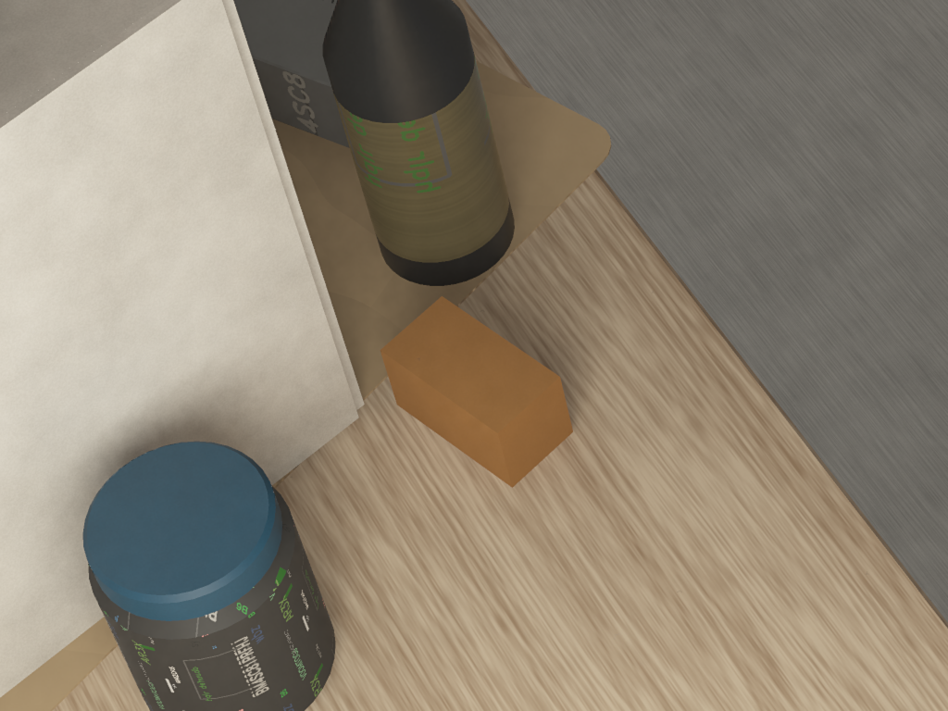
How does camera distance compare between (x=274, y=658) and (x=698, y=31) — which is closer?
(x=274, y=658)

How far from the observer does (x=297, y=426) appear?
116.4 cm

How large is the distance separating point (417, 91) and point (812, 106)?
0.981m

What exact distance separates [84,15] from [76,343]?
0.122 m

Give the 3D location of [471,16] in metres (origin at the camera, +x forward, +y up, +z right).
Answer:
(1.318, 0.149, -0.001)

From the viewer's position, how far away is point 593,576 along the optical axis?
3.682 ft

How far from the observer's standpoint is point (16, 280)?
3.333 ft

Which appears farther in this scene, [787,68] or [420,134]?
[787,68]

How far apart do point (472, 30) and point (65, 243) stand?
13.31 inches

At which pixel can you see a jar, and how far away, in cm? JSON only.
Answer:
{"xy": [207, 583], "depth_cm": 103.0}

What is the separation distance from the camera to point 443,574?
1.134 m

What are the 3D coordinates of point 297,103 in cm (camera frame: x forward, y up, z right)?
(127.5, 10.7, -7.5)

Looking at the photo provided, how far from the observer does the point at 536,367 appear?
3.752 feet

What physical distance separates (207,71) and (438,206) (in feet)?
0.602

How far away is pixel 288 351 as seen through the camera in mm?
1135

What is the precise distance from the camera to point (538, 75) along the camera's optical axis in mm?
2143

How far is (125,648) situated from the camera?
1068 millimetres

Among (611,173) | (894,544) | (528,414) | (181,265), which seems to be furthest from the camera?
(611,173)
